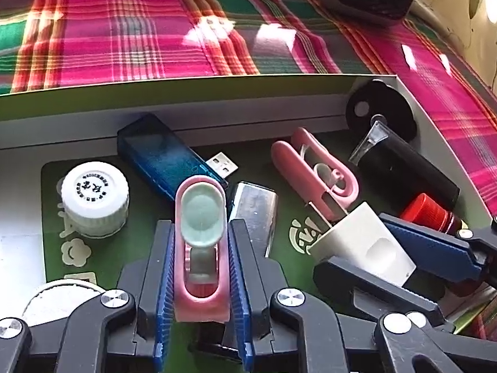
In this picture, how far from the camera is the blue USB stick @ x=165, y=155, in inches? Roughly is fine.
6 inches
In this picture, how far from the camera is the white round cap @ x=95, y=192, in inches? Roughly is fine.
5 inches
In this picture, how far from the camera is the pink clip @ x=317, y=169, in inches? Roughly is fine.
7 inches
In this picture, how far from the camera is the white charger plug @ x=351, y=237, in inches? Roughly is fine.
5 inches
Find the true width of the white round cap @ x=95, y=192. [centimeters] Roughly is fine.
3 centimeters
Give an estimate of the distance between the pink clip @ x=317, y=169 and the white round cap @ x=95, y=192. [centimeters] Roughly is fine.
11 centimeters
